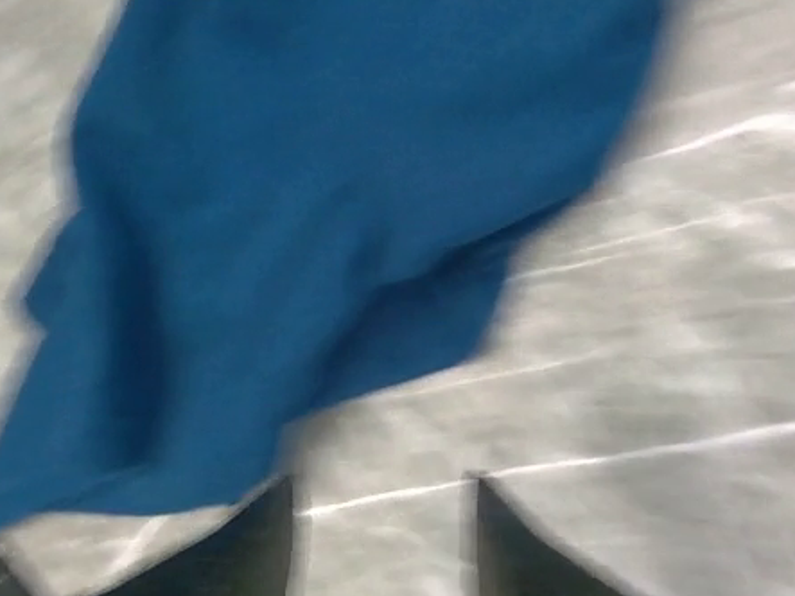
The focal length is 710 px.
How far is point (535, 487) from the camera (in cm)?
28.0
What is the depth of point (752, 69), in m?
0.227
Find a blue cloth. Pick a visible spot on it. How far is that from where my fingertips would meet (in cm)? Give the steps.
Where the fingertips would meet: at (381, 491), depth ≈ 14.9 cm
Blue cloth: at (318, 160), depth ≈ 26.2 cm
Ahead = object depth - fingertip depth = 26.2 - 14.9 = 11.3 cm
Right of the fingertips ≈ -2.8 cm
Down from the fingertips ≈ -10.9 cm
Total distance = sqrt(ahead^2 + right^2 + down^2) = sqrt(11.3^2 + (-2.8)^2 + (-10.9)^2) = 15.9 cm
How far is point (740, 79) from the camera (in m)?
0.229
